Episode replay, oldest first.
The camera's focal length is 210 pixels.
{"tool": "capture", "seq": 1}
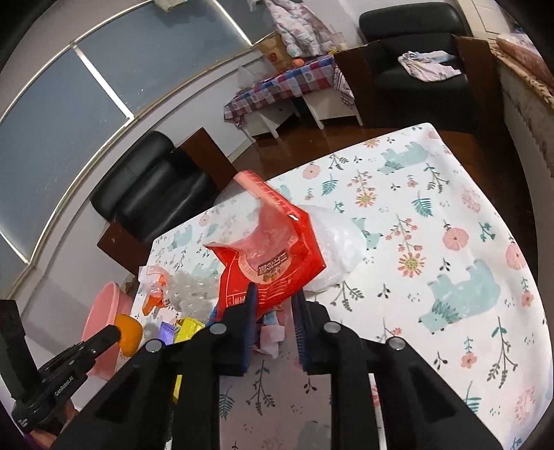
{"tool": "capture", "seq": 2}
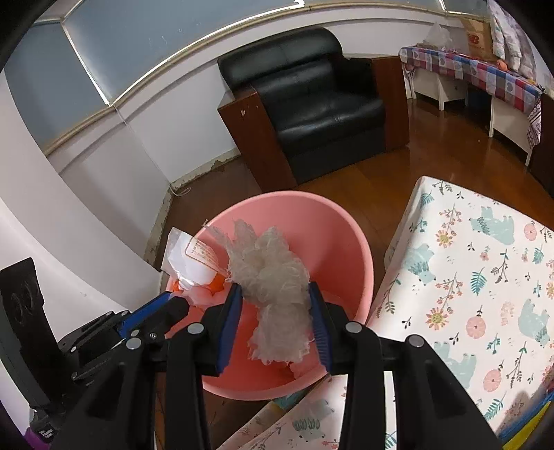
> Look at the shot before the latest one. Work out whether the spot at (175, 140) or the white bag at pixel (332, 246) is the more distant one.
Looks like the spot at (175, 140).
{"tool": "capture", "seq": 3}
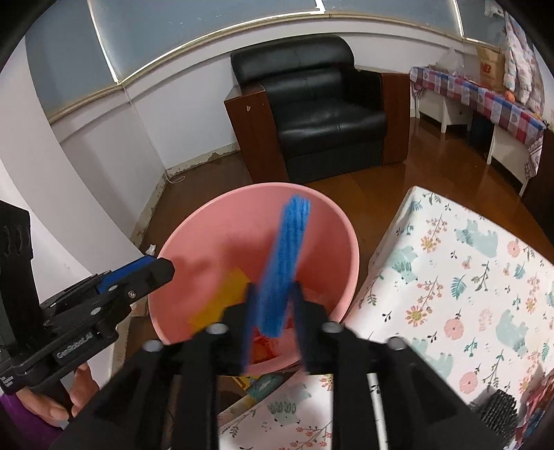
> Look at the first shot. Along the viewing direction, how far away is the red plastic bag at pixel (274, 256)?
0.13 m from the camera.
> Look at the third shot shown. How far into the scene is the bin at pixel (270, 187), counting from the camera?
Approximately 0.26 m.
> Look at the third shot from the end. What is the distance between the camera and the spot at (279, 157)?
Somewhere near 1.54 m.
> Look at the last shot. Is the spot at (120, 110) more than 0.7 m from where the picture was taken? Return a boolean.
True
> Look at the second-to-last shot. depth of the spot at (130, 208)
Its depth is about 1.14 m.
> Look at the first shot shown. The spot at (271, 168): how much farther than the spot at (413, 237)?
The spot at (271, 168) is 1.34 m farther back.
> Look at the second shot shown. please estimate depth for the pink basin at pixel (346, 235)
That's 0.19 m.
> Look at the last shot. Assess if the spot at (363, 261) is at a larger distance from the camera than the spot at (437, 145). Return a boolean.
False
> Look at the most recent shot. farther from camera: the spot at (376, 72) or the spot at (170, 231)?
The farther one is the spot at (170, 231).
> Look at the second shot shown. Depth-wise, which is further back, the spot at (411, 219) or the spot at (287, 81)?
Probably the spot at (287, 81).
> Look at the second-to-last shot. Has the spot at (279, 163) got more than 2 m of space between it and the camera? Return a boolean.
False
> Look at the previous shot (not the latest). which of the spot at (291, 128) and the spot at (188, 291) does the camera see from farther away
The spot at (291, 128) is farther.
